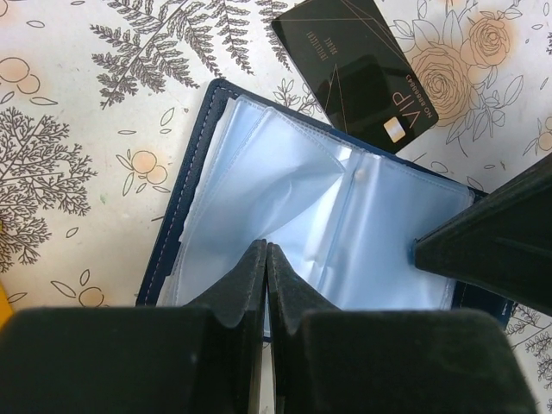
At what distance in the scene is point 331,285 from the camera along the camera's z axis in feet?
0.53

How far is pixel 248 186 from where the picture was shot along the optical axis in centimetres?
14.8

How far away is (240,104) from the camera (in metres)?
0.15

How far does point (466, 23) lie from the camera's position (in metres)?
0.18

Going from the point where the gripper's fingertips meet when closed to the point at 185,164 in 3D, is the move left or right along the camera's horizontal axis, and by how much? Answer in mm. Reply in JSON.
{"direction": "left", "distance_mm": 34}

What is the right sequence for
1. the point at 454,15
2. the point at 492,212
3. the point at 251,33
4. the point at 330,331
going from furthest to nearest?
the point at 454,15, the point at 251,33, the point at 492,212, the point at 330,331

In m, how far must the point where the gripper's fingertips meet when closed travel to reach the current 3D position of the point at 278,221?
0.01

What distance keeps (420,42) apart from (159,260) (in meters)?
0.17

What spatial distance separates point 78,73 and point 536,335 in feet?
0.90

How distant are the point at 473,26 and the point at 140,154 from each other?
0.18m

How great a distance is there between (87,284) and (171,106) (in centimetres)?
8.3

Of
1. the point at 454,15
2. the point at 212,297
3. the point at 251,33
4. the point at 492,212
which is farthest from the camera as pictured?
the point at 454,15

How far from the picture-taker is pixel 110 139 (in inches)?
5.52

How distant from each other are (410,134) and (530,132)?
79 millimetres

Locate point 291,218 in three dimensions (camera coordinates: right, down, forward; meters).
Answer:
(0.010, 0.004, 0.155)

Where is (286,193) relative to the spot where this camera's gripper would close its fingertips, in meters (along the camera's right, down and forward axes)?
(0.010, -0.025, 0.003)

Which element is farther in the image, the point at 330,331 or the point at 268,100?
the point at 268,100

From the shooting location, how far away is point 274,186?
5.91 inches

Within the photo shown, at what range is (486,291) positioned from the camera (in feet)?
0.58

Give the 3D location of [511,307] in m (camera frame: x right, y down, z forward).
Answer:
(0.129, 0.052, 0.178)

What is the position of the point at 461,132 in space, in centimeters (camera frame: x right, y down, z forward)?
(10.3, -4.2, 18.0)

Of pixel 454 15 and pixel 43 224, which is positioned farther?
pixel 454 15

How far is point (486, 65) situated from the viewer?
0.18 meters

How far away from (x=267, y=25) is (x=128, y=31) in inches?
2.39

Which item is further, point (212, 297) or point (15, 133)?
point (15, 133)

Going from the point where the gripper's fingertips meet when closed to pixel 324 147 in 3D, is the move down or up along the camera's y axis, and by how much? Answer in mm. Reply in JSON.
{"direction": "up", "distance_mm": 47}

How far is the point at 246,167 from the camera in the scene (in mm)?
147
